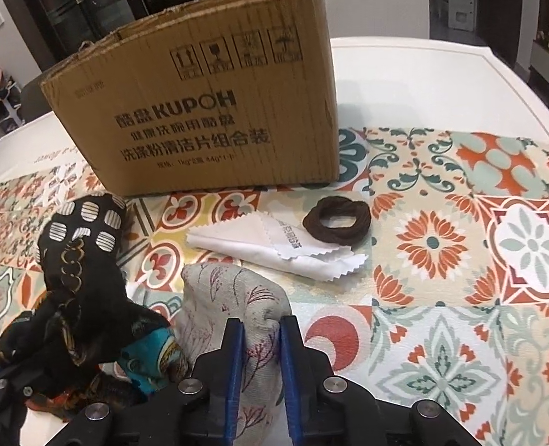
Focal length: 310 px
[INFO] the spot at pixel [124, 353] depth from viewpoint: 12.8 centimeters
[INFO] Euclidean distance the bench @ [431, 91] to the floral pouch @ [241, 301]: 35.4 centimeters
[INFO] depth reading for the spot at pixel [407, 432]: 5.9 centimeters
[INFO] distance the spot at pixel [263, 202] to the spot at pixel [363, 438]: 21.3 centimeters
